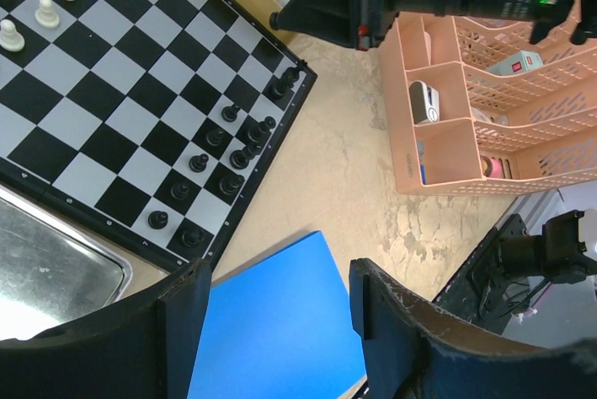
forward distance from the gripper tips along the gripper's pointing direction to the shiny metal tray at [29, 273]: 5.7 centimetres
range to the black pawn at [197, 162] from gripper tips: 20.9 centimetres
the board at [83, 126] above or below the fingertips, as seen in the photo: above
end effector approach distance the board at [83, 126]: 15.7 centimetres
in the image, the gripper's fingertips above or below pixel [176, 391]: above
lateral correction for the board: left 16.7 centimetres
